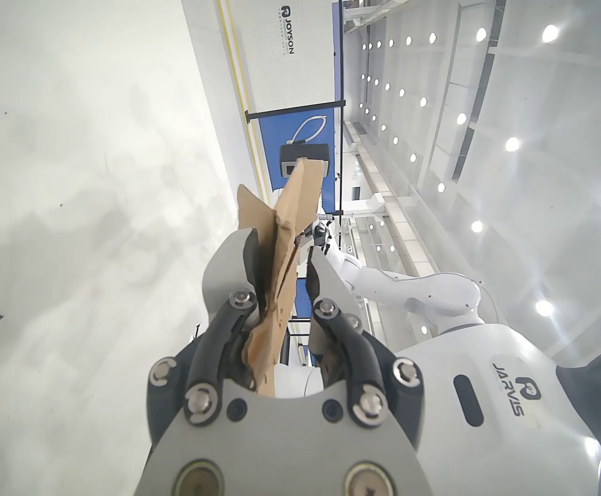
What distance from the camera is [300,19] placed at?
6.573 feet

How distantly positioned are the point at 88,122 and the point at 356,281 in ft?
1.79

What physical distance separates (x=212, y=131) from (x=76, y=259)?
415 mm

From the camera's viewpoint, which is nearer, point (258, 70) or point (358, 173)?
point (258, 70)

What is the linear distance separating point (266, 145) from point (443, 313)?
2881 mm

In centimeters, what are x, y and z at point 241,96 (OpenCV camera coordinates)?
(-51.2, -175.6, 246.8)

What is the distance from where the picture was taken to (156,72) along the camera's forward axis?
319 millimetres

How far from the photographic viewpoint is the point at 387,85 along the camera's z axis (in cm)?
638.1

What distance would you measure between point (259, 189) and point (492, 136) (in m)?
4.33

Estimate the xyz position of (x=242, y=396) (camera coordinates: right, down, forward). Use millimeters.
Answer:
(-12, 39, 60)

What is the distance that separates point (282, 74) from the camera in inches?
91.80

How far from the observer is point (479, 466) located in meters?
0.25

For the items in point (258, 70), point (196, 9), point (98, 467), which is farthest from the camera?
point (258, 70)

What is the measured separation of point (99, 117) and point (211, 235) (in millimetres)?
295

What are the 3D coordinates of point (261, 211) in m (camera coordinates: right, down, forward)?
(-0.016, -0.024, 0.136)

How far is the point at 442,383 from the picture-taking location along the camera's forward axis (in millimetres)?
334

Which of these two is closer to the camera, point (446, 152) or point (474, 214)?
point (474, 214)

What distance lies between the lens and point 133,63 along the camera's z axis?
27.4 cm

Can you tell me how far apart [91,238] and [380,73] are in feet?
28.75

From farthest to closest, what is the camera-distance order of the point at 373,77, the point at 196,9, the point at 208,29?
the point at 373,77
the point at 208,29
the point at 196,9

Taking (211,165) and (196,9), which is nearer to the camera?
(211,165)

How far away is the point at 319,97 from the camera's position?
2.44 metres

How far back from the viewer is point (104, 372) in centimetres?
23.4
